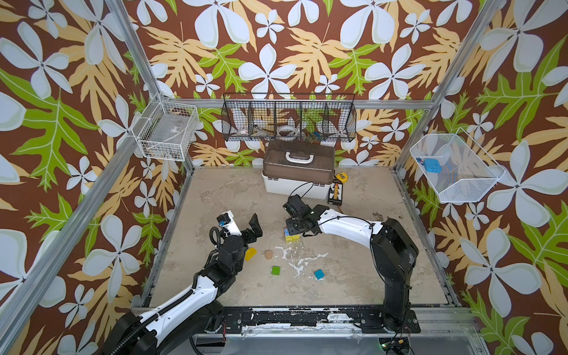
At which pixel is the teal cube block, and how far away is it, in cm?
(319, 274), 86.3 cm
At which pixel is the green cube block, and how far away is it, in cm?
(275, 270), 87.1 cm
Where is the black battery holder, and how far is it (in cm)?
(335, 191), 110.3 cm
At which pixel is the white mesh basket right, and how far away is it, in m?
(467, 173), 0.792 m
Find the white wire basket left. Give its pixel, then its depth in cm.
(168, 130), 87.3 cm
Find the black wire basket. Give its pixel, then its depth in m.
(276, 117), 0.985 m
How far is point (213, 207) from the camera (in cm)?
106.5
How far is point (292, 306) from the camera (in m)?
0.804
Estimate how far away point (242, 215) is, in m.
1.033
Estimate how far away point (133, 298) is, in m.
0.793
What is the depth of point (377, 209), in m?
1.060
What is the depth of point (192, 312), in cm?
53.8
